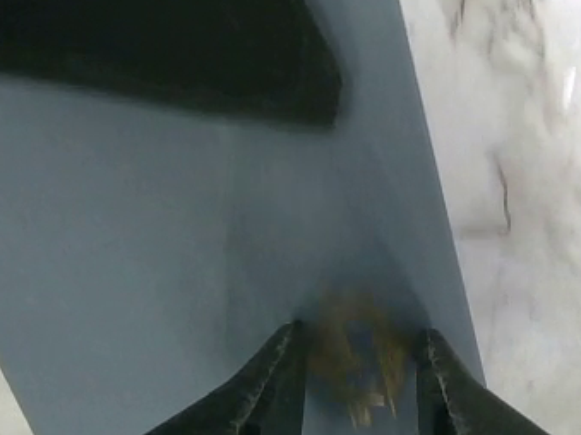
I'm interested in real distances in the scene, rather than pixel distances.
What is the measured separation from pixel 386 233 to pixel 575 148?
43 mm

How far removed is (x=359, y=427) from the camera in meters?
0.158

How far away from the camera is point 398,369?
152mm

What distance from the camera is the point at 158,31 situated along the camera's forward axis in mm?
103

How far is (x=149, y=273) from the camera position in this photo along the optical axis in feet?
0.510

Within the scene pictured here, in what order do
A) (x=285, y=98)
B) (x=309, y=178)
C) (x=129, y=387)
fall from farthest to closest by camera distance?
(x=129, y=387)
(x=309, y=178)
(x=285, y=98)

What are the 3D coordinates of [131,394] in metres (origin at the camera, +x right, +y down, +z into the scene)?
(-0.038, 0.043, 0.166)

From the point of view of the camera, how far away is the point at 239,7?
4.38 inches

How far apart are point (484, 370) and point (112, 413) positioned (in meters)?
0.090

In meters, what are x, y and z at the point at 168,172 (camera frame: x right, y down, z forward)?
(-0.025, -0.009, 0.147)

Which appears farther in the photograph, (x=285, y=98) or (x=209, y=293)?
(x=209, y=293)

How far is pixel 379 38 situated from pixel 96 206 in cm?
7.0

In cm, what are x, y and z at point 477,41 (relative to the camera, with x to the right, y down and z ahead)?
(3.6, -3.4, 12.8)

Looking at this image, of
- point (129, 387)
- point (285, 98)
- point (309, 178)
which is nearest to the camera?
point (285, 98)

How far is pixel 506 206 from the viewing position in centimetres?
13.6

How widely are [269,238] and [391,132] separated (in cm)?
3.5

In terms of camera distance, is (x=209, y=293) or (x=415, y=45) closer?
(x=415, y=45)

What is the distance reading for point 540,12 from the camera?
124mm

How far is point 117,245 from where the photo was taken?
15.5 centimetres

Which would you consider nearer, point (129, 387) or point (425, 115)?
point (425, 115)

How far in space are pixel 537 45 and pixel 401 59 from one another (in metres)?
0.026

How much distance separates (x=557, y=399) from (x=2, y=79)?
13.9cm

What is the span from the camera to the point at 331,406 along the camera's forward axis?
0.158 meters
